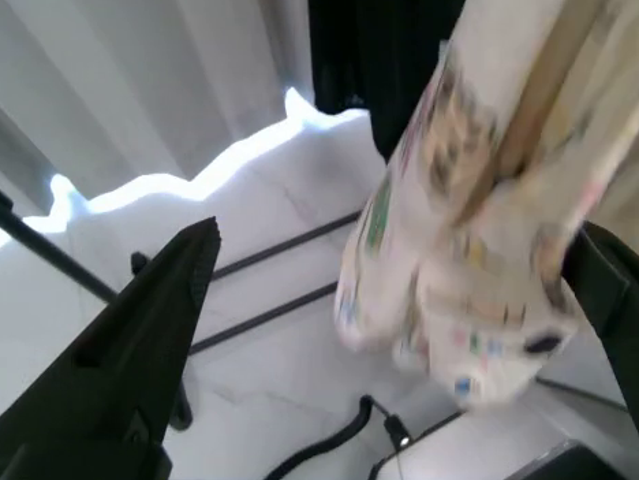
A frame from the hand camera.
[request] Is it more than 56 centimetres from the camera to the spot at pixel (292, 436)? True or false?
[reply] true
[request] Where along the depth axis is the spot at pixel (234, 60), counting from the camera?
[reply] 90.7 centimetres
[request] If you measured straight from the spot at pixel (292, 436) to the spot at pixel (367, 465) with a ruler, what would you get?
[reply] 14.5 centimetres
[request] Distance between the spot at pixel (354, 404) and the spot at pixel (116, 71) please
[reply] 75.2 centimetres
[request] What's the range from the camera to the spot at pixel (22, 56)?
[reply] 78.5 centimetres
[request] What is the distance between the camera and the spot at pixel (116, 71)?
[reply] 82.9 centimetres
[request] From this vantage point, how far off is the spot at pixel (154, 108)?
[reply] 91.0 centimetres
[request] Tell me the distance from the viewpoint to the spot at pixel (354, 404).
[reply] 83.3 centimetres
